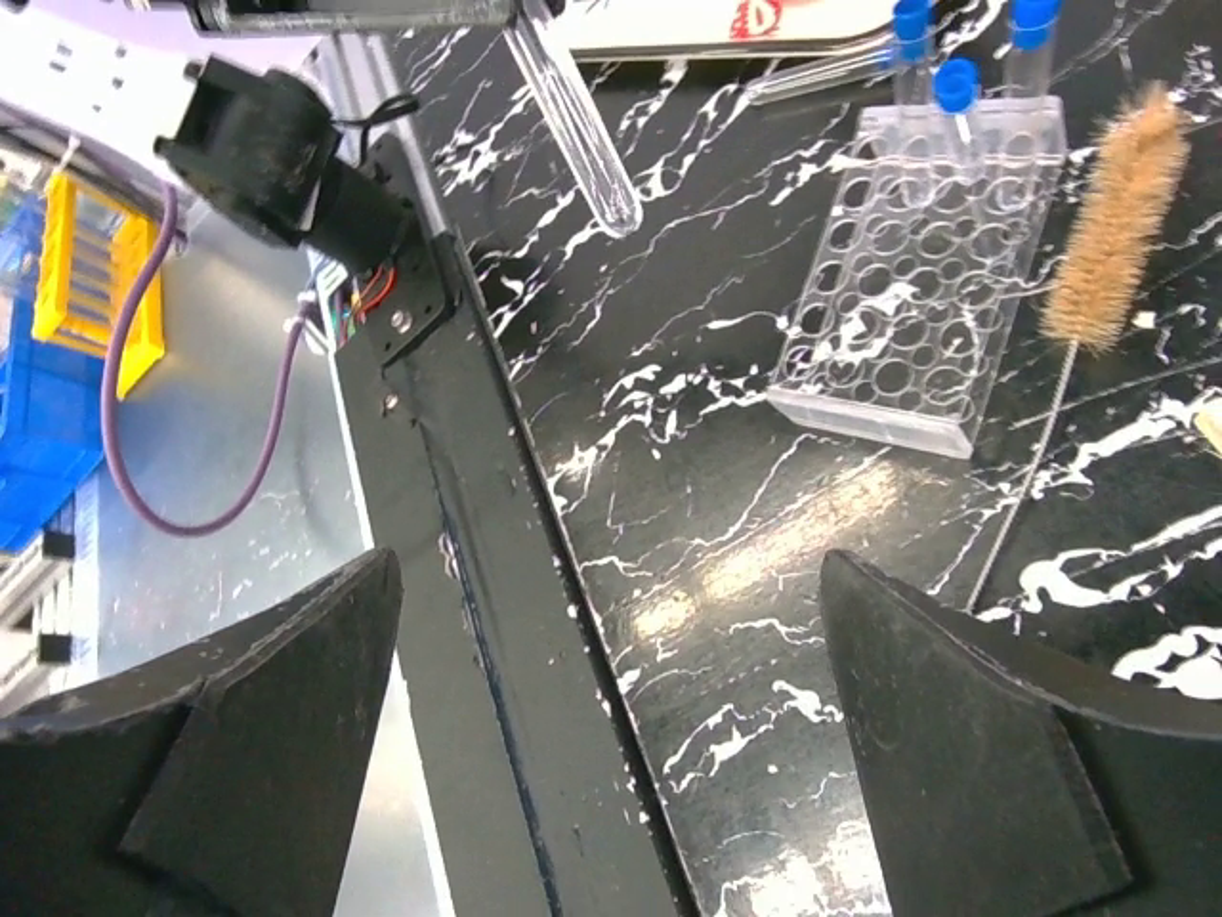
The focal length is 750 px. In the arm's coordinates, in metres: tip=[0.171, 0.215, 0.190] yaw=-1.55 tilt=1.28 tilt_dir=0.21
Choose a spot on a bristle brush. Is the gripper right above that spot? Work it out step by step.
Bristle brush: pixel (1142, 148)
Where the gripper would land: (858, 649)
Gap right in the image ≈ 0.127 m
Gap up in the image ≈ 0.164 m
Image right, in the arm's axes = (cos(yaw), sin(yaw)) = (cos(-1.55), sin(-1.55)) = (0.021, -1.000)
Image up, in the arm's axes = (-sin(yaw), cos(yaw)) = (1.000, 0.021)
Move = gap right × image right + gap up × image up = 0.127 × (0.021, -1.000) + 0.164 × (1.000, 0.021) = (0.167, -0.124) m
Target = tip + move = (0.171, 0.215) + (0.167, -0.124) = (0.338, 0.091) m
Distance to move = √(0.167² + (-0.124)²) = 0.208 m
Lined up (within 0.02 m)? 0.208 ≥ 0.02, so no
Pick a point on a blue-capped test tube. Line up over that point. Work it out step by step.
Blue-capped test tube: pixel (905, 81)
Where the gripper would land: (858, 649)
Gap right in the image ≈ 0.059 m
Gap up in the image ≈ 0.195 m
Image right, in the arm's axes = (cos(yaw), sin(yaw)) = (cos(-1.55), sin(-1.55)) = (0.021, -1.000)
Image up, in the arm's axes = (-sin(yaw), cos(yaw)) = (1.000, 0.021)
Move = gap right × image right + gap up × image up = 0.059 × (0.021, -1.000) + 0.195 × (1.000, 0.021) = (0.196, -0.055) m
Target = tip + move = (0.171, 0.215) + (0.196, -0.055) = (0.367, 0.160) m
Distance to move = √(0.196² + (-0.055)²) = 0.204 m
Lined up before the move (within 0.02 m)? 0.204 ≥ 0.02, so no
